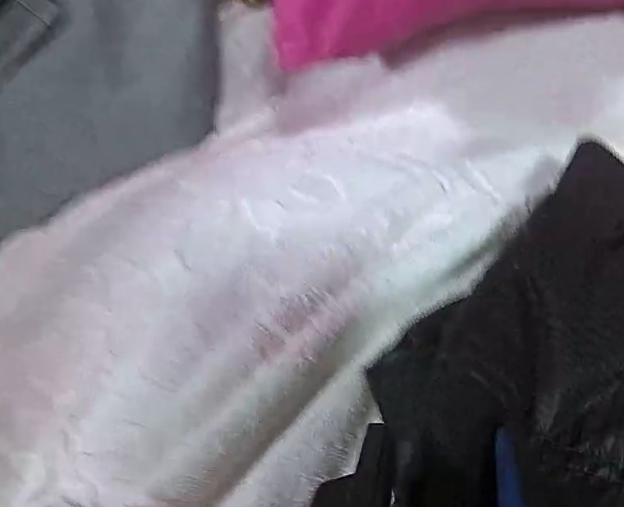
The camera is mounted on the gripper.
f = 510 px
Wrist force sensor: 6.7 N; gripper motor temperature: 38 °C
### Tell me if the surface at x=141, y=288 is nearer to the camera than 200 millimetres. Write 1 for yes and 0 for no.
0

### How far does the surface at x=141, y=288 sit from the white bedspread at pixel x=153, y=361 (millimetres)?
52 millimetres

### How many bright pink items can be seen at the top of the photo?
Just one

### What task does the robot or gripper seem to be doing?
Probably handling or tidying clothes or fabric

### Depth reading at the surface at x=173, y=428 (millimetres)?
196 millimetres

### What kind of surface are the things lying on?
A pale, wrinkled fabric sheet or cover

### I'd like the distance from the camera to the white bedspread at pixel x=153, y=361. (Unit: millimetres)
225 millimetres

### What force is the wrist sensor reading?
The wrist force sensor reads 6.7 N.

